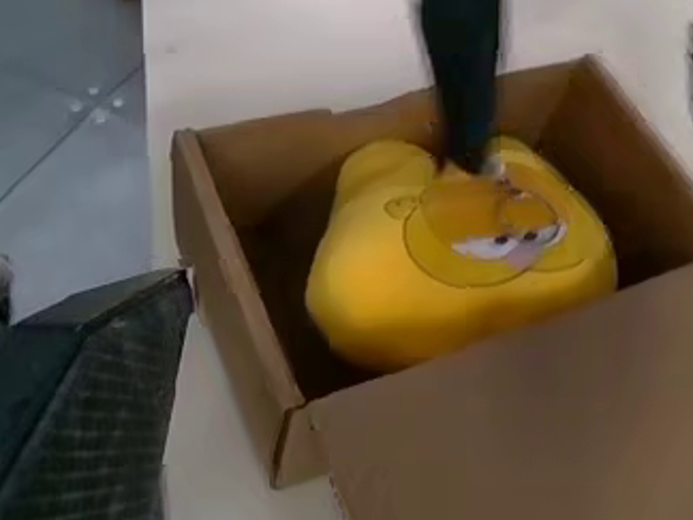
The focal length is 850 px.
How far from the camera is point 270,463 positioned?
0.233 meters

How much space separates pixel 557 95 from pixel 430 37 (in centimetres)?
8.9

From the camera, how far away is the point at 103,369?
77 mm

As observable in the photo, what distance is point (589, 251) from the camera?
232 millimetres

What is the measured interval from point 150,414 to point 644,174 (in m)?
0.211

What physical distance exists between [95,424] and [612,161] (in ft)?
0.749

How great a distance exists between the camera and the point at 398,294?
22.2 centimetres

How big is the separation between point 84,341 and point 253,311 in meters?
0.133

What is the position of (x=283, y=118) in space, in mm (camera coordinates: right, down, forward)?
(-18, -41, 248)

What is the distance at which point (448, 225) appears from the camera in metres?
0.229

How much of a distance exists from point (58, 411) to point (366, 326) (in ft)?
0.519

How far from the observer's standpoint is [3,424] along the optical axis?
0.067 meters

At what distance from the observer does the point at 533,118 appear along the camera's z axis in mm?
289

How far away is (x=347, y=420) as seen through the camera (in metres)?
0.188

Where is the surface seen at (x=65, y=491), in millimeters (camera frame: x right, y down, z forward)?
(-22, 18, 71)

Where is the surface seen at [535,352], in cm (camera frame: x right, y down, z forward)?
(4.8, 2.3, 20.9)

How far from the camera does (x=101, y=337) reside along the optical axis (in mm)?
77
